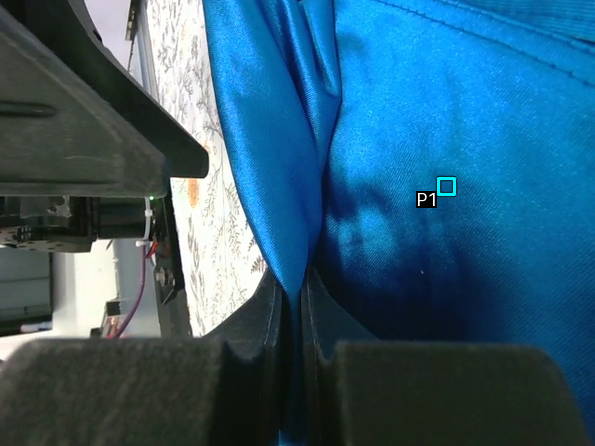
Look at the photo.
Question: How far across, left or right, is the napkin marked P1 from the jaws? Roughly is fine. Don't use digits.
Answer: right by four centimetres

